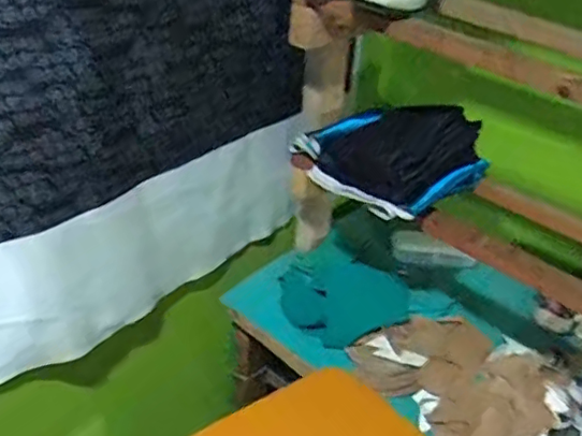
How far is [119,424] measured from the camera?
1.120 metres

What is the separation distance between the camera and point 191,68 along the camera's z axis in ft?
2.867

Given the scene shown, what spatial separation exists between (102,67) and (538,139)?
2.404 ft

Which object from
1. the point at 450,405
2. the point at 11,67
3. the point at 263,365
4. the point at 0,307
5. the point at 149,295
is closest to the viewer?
the point at 11,67

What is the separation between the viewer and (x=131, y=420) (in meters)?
1.131

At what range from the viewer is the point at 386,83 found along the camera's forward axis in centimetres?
125.0

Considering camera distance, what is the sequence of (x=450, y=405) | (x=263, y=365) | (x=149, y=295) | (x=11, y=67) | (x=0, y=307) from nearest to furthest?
(x=11, y=67), (x=0, y=307), (x=450, y=405), (x=149, y=295), (x=263, y=365)

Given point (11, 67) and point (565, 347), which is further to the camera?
point (565, 347)

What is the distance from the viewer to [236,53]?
925 millimetres

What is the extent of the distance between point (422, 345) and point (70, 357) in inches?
21.62

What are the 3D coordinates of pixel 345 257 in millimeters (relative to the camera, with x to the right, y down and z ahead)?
(99, 71, 1135)

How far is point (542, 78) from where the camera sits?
0.666 meters

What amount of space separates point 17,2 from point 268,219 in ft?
1.977

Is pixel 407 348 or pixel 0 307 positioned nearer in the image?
pixel 0 307

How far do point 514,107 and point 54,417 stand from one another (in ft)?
3.046

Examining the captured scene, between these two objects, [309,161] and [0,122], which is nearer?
[0,122]

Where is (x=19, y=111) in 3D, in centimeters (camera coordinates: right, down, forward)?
(-30.3, -11.9, 69.5)

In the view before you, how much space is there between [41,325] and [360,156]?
51.6 cm

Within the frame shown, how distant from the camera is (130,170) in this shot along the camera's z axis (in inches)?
34.12

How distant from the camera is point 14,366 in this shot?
2.923 ft

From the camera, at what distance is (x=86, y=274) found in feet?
2.953

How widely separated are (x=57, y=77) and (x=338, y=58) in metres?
0.412

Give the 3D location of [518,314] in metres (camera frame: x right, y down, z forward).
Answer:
(0.387, 0.164, 1.062)
